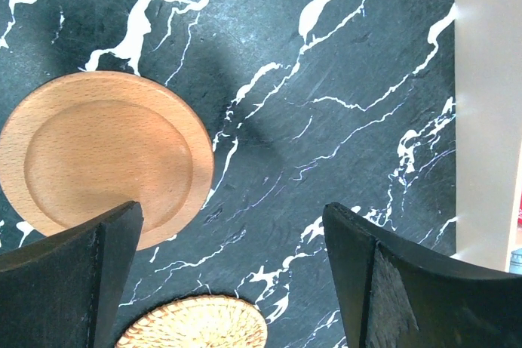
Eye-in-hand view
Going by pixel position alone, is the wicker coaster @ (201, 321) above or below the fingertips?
below
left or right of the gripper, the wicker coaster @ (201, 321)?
left
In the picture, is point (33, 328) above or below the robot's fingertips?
below
